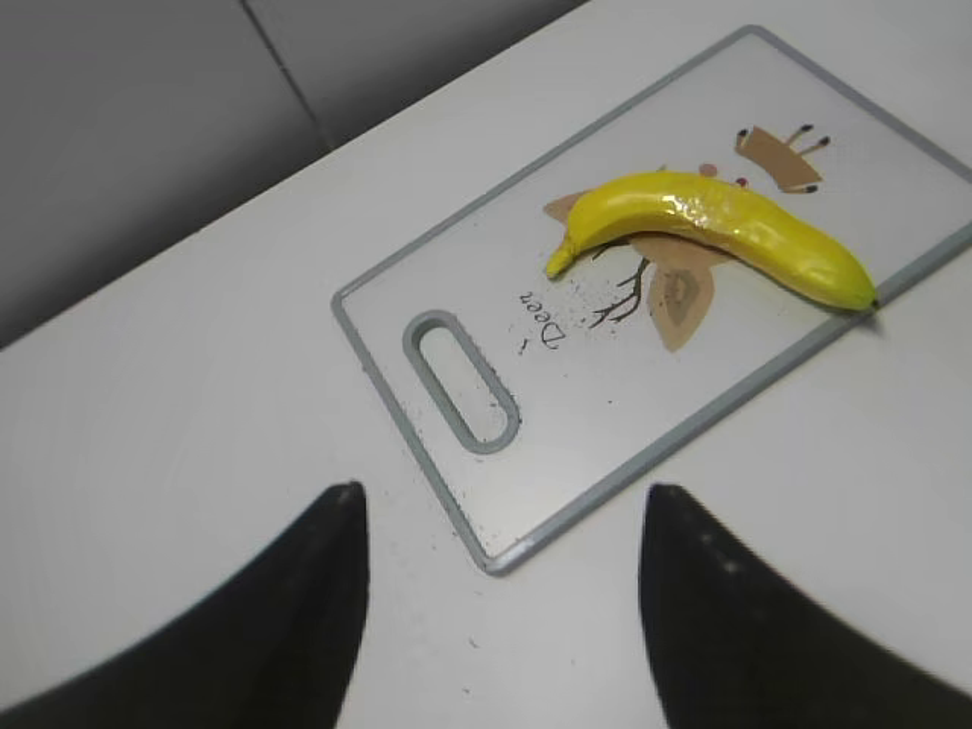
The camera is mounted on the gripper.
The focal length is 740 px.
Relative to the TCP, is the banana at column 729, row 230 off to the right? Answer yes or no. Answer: Yes
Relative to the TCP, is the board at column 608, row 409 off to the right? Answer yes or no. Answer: Yes
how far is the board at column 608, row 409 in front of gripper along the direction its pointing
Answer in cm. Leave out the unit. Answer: 28.3
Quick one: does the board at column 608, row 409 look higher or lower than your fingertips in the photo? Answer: Higher
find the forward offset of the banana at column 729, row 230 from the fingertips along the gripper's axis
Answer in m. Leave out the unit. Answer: 0.320
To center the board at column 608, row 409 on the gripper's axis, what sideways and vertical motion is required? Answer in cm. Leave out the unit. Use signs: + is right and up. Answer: (6.3, -11.2)
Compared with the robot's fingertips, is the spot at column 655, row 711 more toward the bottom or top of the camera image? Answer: Bottom
